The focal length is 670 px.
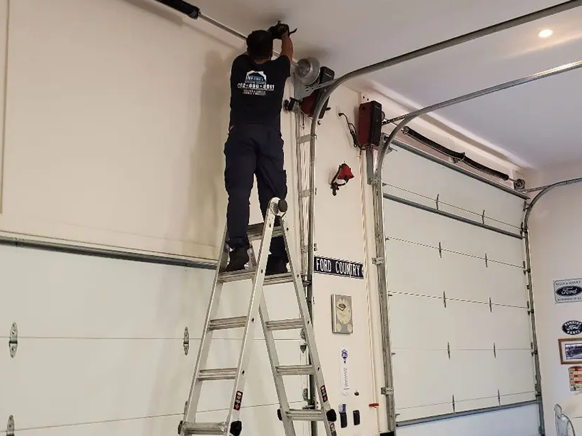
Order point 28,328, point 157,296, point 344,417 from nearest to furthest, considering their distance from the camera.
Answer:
point 28,328 → point 157,296 → point 344,417

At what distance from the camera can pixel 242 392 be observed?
332 cm

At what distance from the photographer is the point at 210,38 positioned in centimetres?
440

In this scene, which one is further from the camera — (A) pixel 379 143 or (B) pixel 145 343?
(A) pixel 379 143

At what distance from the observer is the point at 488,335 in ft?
23.2

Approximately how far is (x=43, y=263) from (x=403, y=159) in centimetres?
370

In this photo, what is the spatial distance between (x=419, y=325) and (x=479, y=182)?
2.19 meters

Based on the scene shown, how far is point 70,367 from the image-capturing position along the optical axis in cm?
329

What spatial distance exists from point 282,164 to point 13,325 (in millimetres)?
1795

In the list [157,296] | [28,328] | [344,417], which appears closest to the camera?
[28,328]

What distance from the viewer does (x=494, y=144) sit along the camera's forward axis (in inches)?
288

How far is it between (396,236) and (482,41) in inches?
70.9

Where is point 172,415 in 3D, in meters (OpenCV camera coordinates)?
(-0.65, 1.09, 3.72)

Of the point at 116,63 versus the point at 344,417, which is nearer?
the point at 116,63

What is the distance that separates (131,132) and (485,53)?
2848mm

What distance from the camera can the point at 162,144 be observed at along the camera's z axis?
3970 millimetres

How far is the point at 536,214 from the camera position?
821 centimetres

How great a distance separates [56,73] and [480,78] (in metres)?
3.52

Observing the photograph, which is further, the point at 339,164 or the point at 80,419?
the point at 339,164

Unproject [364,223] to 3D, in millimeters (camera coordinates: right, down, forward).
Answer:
(602, 44, 5500)

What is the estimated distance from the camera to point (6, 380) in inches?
119

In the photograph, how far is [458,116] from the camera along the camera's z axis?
6.40 m

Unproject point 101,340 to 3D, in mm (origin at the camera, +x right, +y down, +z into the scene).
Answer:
(-970, 630, 3448)
